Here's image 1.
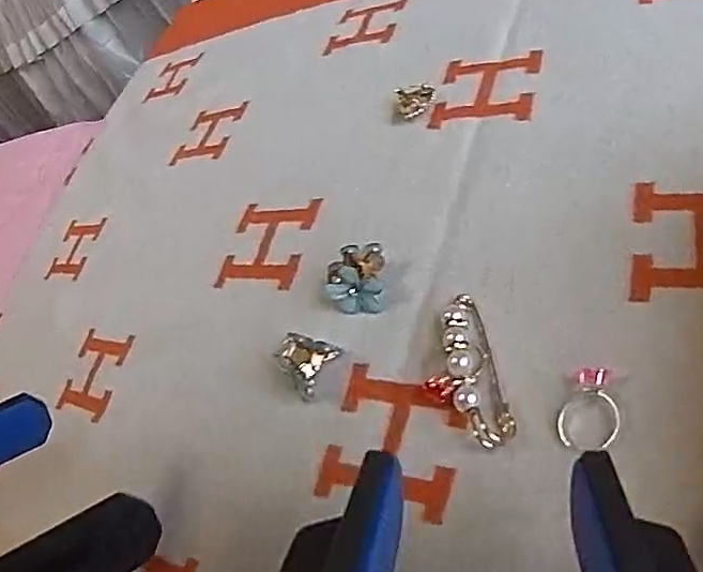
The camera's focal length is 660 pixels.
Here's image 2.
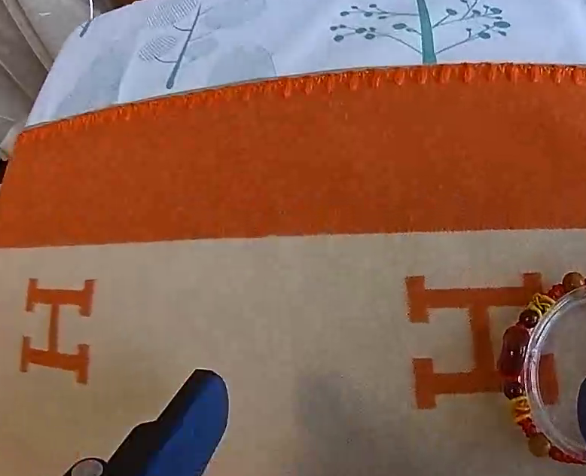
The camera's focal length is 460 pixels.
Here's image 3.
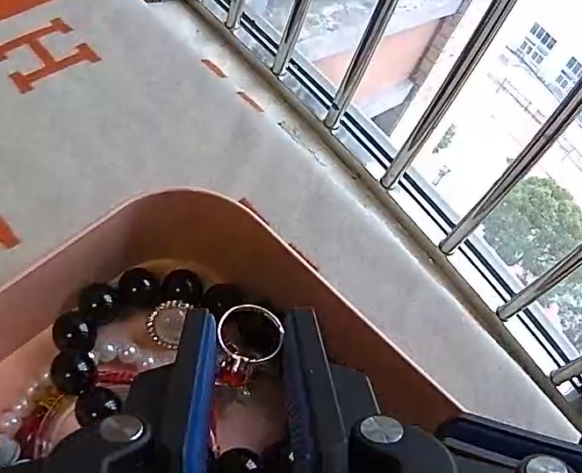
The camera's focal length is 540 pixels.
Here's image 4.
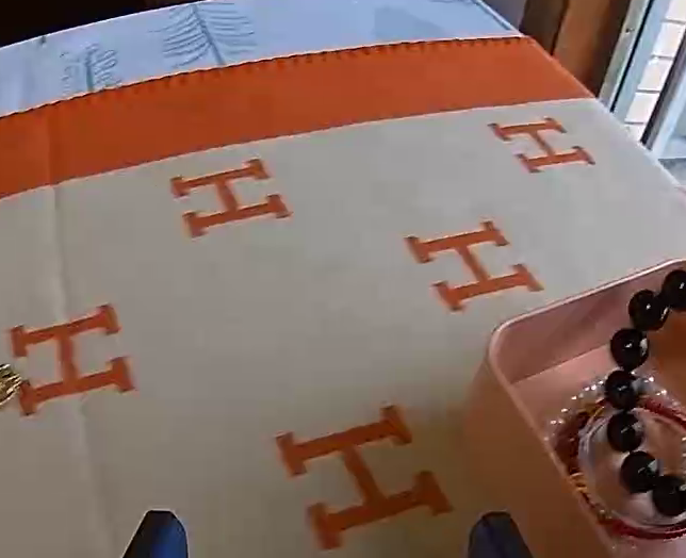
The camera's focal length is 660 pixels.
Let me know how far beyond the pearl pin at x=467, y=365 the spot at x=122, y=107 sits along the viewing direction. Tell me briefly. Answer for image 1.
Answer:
Close to 28.6 cm.
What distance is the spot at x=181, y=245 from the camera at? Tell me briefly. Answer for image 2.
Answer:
Looks like 18.1 cm.
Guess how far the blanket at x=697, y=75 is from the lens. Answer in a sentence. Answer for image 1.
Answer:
I'd estimate 20.5 cm.
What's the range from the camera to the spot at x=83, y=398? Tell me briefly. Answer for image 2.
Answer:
16.8 cm or so.
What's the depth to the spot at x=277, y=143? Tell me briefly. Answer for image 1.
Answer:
Depth: 31.9 cm.
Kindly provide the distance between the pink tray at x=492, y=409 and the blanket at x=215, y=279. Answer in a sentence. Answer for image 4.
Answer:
They're about 12.9 cm apart.
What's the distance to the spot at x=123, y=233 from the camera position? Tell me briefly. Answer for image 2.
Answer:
19.2 cm from the camera.
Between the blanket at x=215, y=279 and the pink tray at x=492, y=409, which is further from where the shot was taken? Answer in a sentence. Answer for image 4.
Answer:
It would be the blanket.
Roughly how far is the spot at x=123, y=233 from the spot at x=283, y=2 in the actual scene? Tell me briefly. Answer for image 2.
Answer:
Somewhere around 14.5 cm.
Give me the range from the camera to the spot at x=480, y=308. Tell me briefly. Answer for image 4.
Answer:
27.1 cm, roughly.
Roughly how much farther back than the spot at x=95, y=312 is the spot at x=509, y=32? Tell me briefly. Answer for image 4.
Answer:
By about 19.3 cm.
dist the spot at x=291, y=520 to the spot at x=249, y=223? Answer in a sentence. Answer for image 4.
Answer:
I'd say 14.0 cm.
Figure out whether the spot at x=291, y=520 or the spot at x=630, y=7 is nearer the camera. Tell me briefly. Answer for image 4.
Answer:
The spot at x=291, y=520, by the look of it.
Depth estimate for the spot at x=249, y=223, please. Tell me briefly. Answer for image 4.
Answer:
Maybe 29.4 cm.
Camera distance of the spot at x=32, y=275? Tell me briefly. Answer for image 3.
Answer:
Estimated at 14.4 cm.
